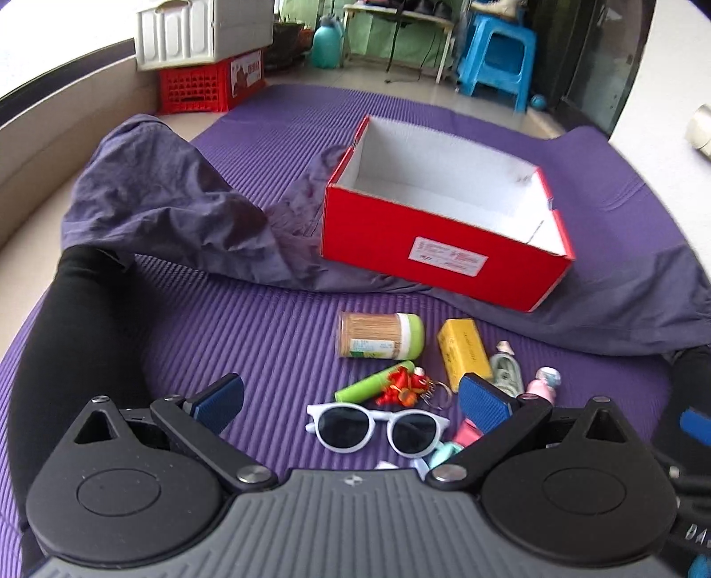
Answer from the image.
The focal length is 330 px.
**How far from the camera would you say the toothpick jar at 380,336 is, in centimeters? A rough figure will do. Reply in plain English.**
Roughly 30 cm from the viewpoint.

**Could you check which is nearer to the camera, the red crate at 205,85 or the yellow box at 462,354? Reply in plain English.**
It's the yellow box.

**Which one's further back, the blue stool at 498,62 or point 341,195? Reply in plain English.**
I'd go with the blue stool at 498,62.

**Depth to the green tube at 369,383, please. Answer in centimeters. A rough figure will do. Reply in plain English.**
Around 29 cm.

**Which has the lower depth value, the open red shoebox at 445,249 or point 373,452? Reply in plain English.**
Point 373,452 is closer to the camera.

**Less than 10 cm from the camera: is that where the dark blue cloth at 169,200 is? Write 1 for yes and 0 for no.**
0

